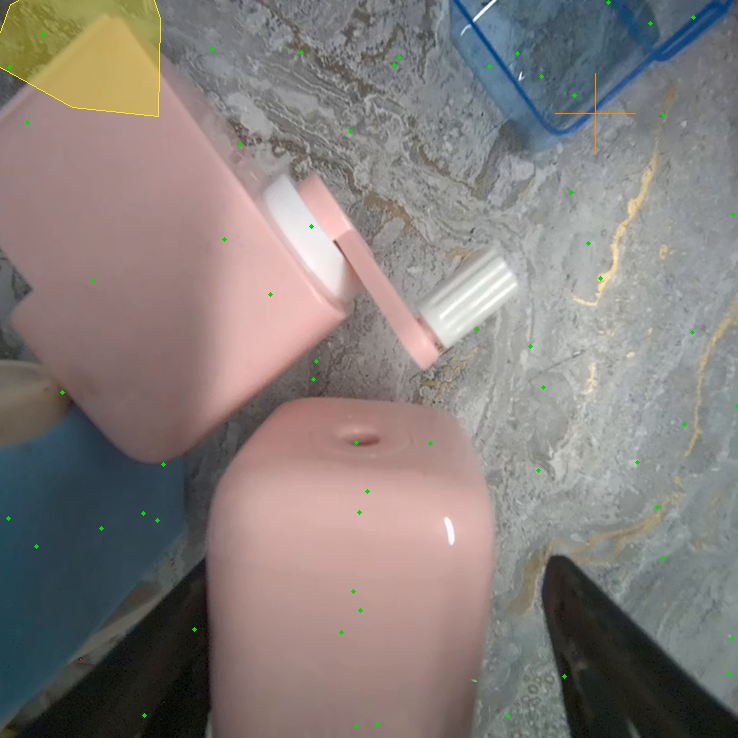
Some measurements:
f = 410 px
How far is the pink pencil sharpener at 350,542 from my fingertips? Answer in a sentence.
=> The Euclidean distance from the gripper fingertips to the pink pencil sharpener at 350,542 is 3.2 centimetres.
